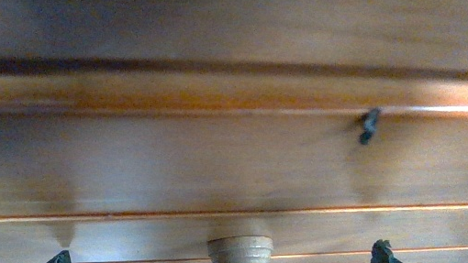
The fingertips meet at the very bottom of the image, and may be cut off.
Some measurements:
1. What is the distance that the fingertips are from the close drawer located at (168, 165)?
0.049 meters
